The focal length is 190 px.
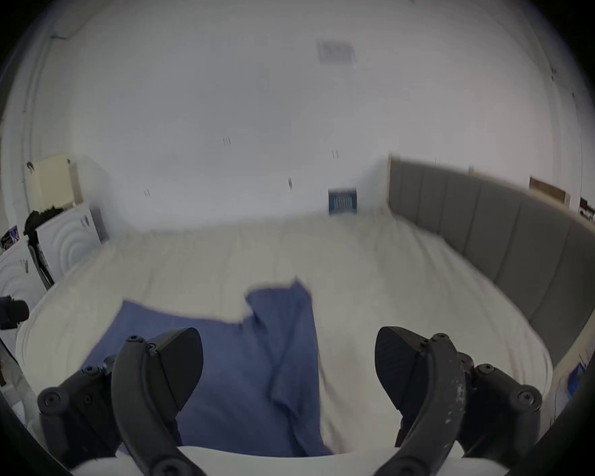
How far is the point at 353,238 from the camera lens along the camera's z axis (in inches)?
30.00

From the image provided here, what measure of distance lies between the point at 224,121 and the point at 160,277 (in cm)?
87.4

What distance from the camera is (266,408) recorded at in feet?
0.767

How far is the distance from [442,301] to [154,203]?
152.9 centimetres

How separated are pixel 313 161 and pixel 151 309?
1.036 m

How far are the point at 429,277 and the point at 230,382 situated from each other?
0.568 m

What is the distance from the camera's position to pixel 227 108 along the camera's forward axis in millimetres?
873

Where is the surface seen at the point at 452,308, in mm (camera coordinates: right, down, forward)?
(391, 174, 357)

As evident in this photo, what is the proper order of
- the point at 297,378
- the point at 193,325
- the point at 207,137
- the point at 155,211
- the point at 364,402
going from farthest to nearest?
the point at 155,211 > the point at 207,137 > the point at 193,325 > the point at 297,378 > the point at 364,402

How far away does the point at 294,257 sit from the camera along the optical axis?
665 mm

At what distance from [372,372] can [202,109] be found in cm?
133.2

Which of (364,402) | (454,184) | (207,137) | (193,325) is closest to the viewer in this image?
(364,402)

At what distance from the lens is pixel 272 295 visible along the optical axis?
48.0 cm

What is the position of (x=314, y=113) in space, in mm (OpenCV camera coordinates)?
(102, -703, 934)

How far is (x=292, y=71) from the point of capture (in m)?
0.817

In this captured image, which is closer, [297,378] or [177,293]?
[297,378]

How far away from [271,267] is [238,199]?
2.077 feet

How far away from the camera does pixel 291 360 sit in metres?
0.320

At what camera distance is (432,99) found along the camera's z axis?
889mm

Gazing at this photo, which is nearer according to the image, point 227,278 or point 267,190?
point 227,278

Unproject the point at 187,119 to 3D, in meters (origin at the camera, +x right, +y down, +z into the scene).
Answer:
(-0.640, -0.701, 0.864)

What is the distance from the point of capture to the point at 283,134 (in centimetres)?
97.0
